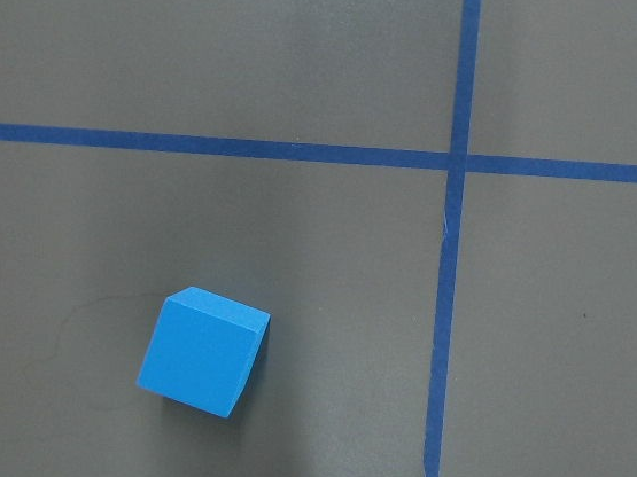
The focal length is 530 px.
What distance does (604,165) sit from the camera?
1.012 feet

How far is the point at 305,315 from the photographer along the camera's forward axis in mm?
320

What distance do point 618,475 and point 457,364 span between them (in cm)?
12.1

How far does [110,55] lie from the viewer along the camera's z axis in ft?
1.040

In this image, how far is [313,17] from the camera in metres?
0.312

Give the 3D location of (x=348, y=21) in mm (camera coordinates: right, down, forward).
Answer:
(17, -127, 311)

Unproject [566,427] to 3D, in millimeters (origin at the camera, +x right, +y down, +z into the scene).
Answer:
(151, 115, 317)

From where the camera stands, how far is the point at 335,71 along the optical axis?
0.312 m

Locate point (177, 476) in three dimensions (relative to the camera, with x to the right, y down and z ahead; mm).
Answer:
(-88, 148, 327)

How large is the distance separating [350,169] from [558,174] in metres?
0.122

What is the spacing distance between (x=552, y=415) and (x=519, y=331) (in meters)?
0.056

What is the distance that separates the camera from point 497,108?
0.310 metres

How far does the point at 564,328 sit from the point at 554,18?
182 mm

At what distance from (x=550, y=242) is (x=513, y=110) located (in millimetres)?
81

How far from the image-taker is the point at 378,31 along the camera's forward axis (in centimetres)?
31.1

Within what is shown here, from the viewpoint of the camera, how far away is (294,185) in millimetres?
316

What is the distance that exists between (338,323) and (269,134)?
0.121m

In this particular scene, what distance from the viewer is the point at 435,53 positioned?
1.016ft
